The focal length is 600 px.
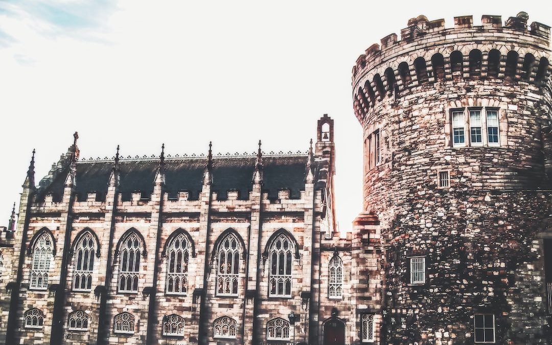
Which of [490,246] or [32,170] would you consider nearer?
[490,246]

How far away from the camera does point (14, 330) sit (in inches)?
1426

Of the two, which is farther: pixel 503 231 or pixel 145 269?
pixel 145 269

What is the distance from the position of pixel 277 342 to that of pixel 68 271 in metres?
13.7

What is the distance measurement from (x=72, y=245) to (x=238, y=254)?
34.6ft

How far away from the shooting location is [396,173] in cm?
2981

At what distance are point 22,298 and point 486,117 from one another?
1126 inches

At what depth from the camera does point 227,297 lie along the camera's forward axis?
33.9m

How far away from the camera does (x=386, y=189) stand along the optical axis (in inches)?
1194

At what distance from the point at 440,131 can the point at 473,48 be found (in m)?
4.08

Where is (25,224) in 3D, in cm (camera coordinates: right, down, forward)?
(-1566, 323, 3766)

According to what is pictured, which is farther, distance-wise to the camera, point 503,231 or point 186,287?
point 186,287

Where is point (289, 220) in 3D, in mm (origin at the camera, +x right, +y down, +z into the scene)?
(769, 2698, 34156)

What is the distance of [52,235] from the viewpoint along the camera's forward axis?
37.2 metres

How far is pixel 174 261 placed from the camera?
35156 mm

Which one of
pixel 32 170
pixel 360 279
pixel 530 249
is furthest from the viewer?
pixel 32 170

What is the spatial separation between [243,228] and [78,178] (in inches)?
540

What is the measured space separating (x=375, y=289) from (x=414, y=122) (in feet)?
29.9

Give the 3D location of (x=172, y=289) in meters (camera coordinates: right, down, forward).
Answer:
(-5.98, 6.74, 34.78)

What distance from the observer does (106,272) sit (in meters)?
35.6

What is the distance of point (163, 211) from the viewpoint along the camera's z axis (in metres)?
35.8

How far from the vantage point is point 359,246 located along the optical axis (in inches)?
1282

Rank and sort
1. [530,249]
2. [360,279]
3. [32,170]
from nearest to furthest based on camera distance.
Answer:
1. [530,249]
2. [360,279]
3. [32,170]
